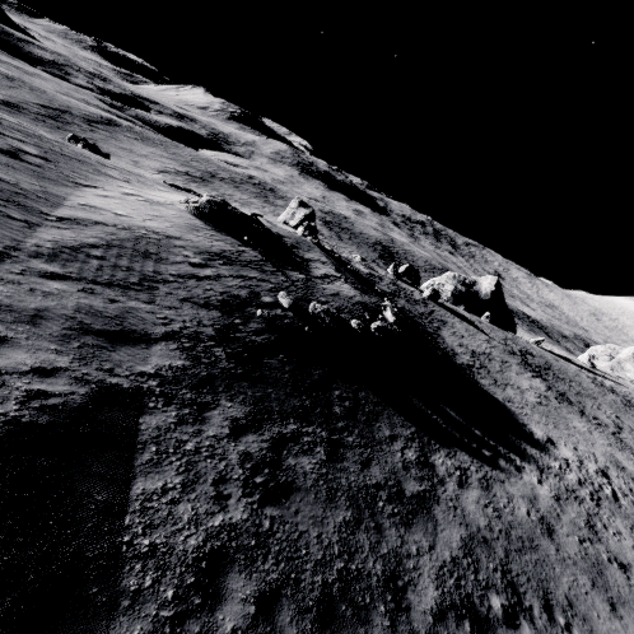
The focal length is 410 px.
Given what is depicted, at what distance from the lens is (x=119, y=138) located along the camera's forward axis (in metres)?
66.7

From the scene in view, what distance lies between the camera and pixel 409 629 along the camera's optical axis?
7.59 meters

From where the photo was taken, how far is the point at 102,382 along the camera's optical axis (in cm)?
882

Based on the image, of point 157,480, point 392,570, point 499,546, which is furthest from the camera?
point 499,546

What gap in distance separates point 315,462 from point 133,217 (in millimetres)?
13137

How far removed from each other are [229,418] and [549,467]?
16051 millimetres

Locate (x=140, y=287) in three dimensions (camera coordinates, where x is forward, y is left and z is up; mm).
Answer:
(13608, 5711, 965)

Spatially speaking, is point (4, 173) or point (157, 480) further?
point (4, 173)

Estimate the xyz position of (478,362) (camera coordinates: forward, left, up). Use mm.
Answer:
(28820, -11680, -3281)

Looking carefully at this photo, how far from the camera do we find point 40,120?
54.1 meters

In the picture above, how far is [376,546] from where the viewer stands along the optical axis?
907 cm

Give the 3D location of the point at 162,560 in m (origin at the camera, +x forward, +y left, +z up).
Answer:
(6.13, 2.28, -3.62)

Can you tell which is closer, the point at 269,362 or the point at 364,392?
the point at 269,362

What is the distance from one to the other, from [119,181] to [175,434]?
18.5 m

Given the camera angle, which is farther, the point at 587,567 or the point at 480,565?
the point at 587,567

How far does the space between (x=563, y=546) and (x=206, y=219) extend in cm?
2091

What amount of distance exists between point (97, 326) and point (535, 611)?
1314 cm

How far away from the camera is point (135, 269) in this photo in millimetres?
14256

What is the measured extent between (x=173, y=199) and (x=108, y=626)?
2193 centimetres

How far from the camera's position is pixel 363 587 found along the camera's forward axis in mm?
7840

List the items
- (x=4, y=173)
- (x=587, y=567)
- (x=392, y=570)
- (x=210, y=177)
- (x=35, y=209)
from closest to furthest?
(x=392, y=570) → (x=587, y=567) → (x=35, y=209) → (x=4, y=173) → (x=210, y=177)

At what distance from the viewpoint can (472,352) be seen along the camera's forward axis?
100 feet

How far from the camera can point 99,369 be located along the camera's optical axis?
921cm
